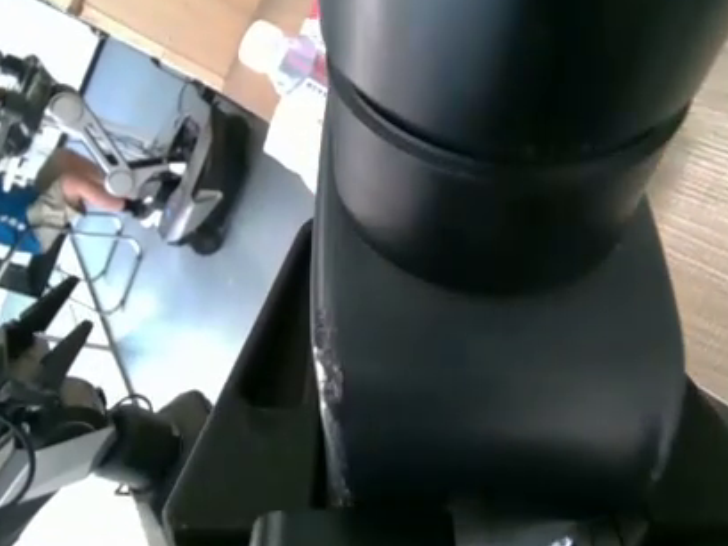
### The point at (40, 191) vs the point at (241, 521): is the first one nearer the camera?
No

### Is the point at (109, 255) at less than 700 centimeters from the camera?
Yes

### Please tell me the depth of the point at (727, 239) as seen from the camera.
34.8 centimeters

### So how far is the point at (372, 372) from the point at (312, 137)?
56.0 centimeters

